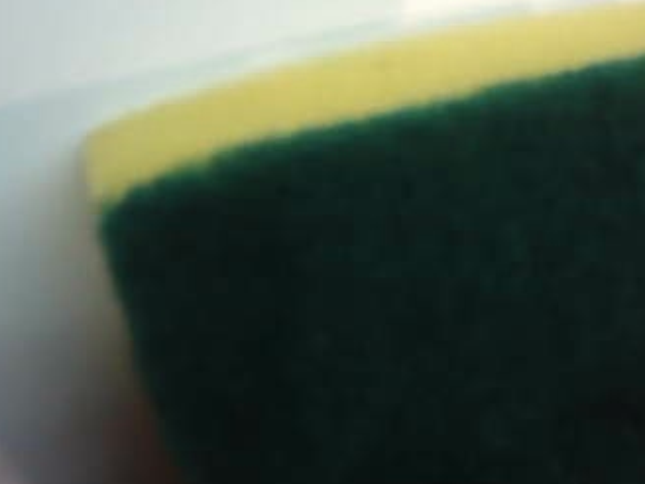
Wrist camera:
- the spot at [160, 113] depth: 95 mm
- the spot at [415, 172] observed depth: 78 mm
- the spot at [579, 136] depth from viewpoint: 83 mm
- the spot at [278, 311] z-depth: 76 mm
